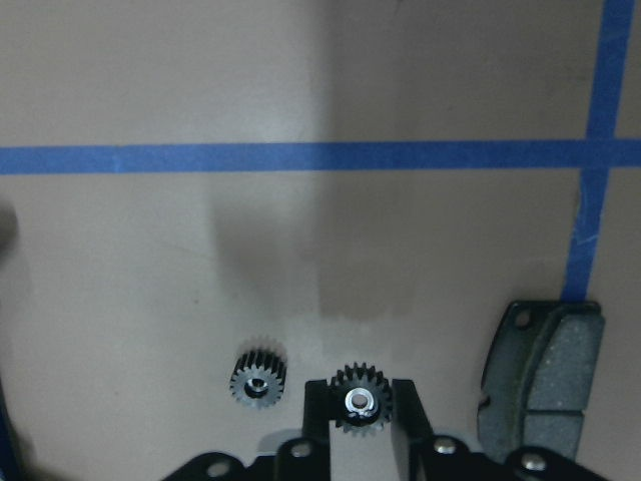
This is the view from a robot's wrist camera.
1. Is the distance from the camera to pixel (176,423) smaller than the distance from the camera to pixel (202,232)? Yes or no?
No
2. does pixel (18,88) sit further than 8 cm away from the lens
Yes or no?
Yes
3. How far is pixel (606,293) from where the picture was taken? Measure in cm. Digits only.
18
4. Determine whether pixel (526,176) is positioned at a distance of less than 39 cm from the camera. Yes or no?
Yes
5. What's the camera depth reading for pixel (130,132)? Measure in cm. Digits only.
16
6. What is the direct line distance between pixel (606,293) and pixel (526,176)? Measure in cm. Digits only.
6
7. Would you say pixel (434,267) sits under 31 cm away from the camera? Yes or no?
Yes
